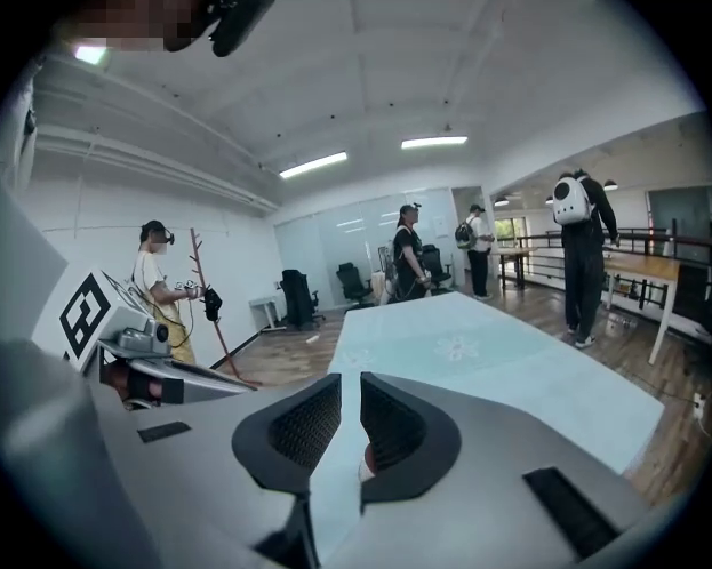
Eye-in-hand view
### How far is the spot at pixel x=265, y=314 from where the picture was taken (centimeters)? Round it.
337 cm

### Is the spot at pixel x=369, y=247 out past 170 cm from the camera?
Yes

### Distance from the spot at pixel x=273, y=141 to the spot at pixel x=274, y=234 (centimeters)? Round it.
207 cm

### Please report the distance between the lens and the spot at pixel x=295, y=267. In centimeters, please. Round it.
396 cm

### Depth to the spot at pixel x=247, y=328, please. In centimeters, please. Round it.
281 cm

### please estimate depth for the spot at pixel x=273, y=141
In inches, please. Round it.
98 in

